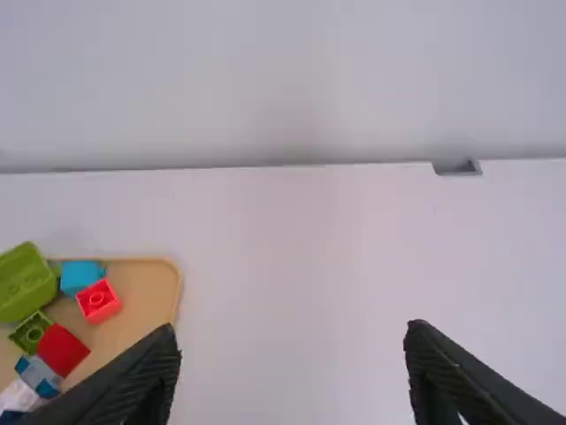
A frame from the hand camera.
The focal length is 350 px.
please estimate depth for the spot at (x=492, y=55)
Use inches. About 15.9 inches.
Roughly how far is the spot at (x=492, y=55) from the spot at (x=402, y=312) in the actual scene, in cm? About 31.7 centimeters.
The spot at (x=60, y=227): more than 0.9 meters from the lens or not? No.
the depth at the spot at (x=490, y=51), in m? About 0.400 meters.
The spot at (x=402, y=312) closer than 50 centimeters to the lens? Yes.
